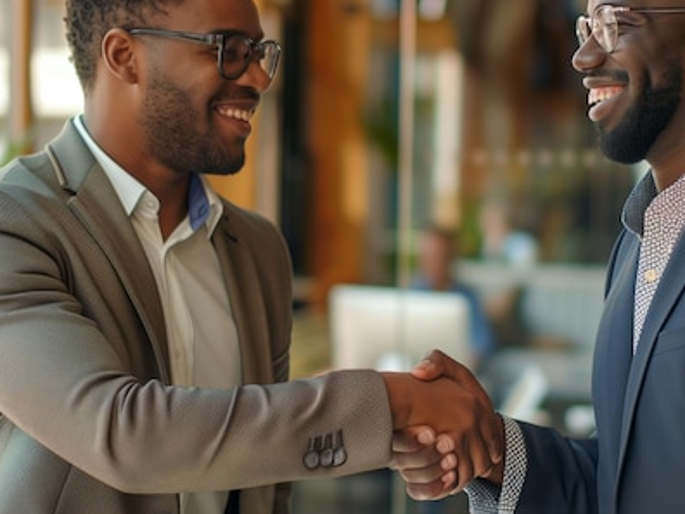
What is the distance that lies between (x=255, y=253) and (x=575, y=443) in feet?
2.18

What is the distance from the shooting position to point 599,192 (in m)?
5.66

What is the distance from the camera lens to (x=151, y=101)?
2189 millimetres

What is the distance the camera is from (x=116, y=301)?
2.03 metres

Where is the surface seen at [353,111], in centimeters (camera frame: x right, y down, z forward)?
(6, -81, 731)

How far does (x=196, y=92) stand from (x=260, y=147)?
5444 millimetres

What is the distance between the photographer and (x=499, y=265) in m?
5.88

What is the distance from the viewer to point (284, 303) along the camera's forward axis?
2429 millimetres

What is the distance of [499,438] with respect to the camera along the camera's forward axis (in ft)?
7.40

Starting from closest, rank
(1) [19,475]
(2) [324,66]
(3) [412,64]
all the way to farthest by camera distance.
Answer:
1. (1) [19,475]
2. (3) [412,64]
3. (2) [324,66]

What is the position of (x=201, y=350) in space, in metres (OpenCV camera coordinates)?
(-0.23, 0.15, 2.19)

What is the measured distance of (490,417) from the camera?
7.38 feet

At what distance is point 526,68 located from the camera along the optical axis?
593 cm

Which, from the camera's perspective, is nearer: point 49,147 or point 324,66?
point 49,147

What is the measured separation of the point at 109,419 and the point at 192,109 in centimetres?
58

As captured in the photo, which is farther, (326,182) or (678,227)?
(326,182)

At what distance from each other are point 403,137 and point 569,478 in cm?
423

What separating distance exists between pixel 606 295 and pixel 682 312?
1.47 ft

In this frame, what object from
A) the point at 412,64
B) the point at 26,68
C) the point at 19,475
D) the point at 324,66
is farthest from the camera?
the point at 324,66

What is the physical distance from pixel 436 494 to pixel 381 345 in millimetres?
3719

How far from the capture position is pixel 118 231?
2076mm

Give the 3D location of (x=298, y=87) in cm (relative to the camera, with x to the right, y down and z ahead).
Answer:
(-26, -99, 767)

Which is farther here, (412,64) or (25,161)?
(412,64)
